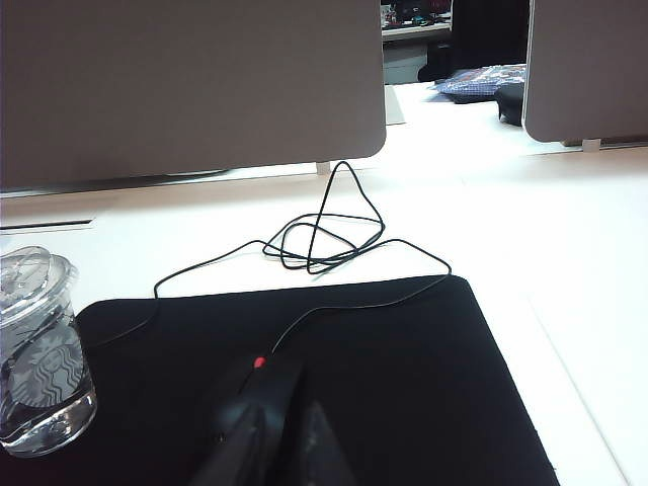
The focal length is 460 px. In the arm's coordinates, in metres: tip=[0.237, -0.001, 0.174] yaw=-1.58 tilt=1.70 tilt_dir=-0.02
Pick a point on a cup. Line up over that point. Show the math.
Cup: at (41, 354)
Spot straight below the gripper: below the image
Offset right in the image ≈ -0.170 m
Offset up in the image ≈ 0.140 m
Image right, in the arm's axes = (cos(yaw), sin(yaw)) = (cos(-1.58), sin(-1.58)) = (-0.009, -1.000)
Image up, in the arm's axes = (-sin(yaw), cos(yaw)) = (1.000, -0.009)
Move = offset right × image right + offset up × image up = -0.170 × (-0.009, -1.000) + 0.140 × (1.000, -0.009) = (0.142, 0.169) m
New position = tip + move = (0.237, -0.001) + (0.142, 0.169) = (0.379, 0.168) m
Length of the move = √(0.142² + 0.169²) = 0.221 m
Lined up before the move (within 0.02 m)? 0.221 ≥ 0.02, so no
